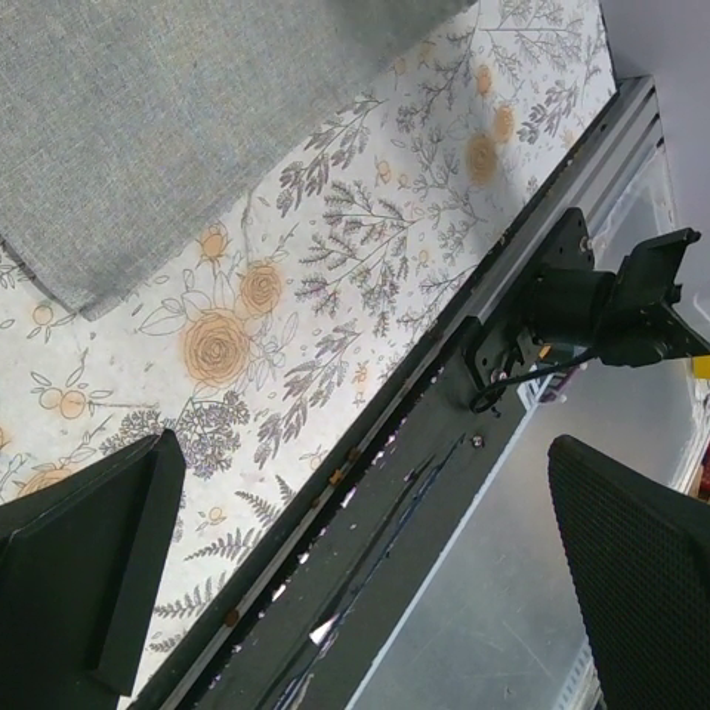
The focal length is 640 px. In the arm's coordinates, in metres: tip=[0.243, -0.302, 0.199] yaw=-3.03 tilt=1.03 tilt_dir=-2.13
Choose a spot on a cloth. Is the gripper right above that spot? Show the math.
Cloth: at (98, 111)
Going straight down, the gripper lands at: (57, 363)
Offset right in the image ~ 0.020 m
Offset up in the image ~ 0.109 m
Image right, in the arm's axes = (cos(yaw), sin(yaw)) = (cos(-3.03), sin(-3.03)) = (-0.994, -0.111)
Image up, in the arm's axes = (-sin(yaw), cos(yaw)) = (0.111, -0.994)
Move = offset right * image right + offset up * image up = 0.020 * (-0.994, -0.111) + 0.109 * (0.111, -0.994) = (-0.008, -0.111) m
Goal = tip + move = (0.243, -0.302) + (-0.008, -0.111) = (0.235, -0.413) m
Length of the move = sqrt((-0.008)**2 + (-0.111)**2) = 0.111 m
Lined up (within 0.02 m)? 0.111 >= 0.02, so no
